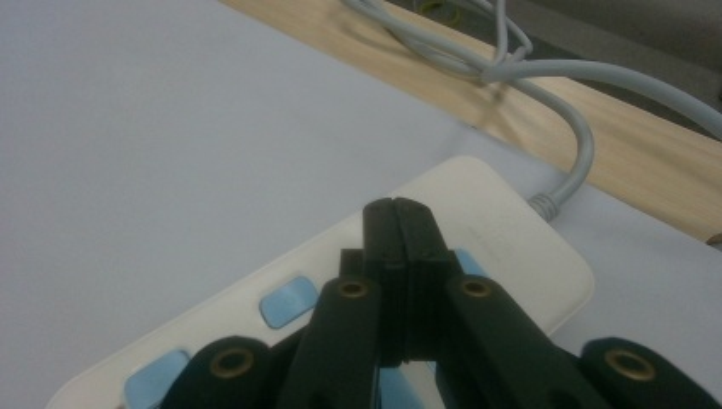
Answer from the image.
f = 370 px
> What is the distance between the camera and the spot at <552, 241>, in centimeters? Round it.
13 cm
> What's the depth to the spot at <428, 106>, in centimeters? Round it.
21 cm
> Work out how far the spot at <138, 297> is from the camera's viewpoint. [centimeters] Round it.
15 cm
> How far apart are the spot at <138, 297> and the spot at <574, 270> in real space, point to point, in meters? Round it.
0.17 m
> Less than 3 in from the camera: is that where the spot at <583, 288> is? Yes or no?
no
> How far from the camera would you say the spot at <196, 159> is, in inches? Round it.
7 in
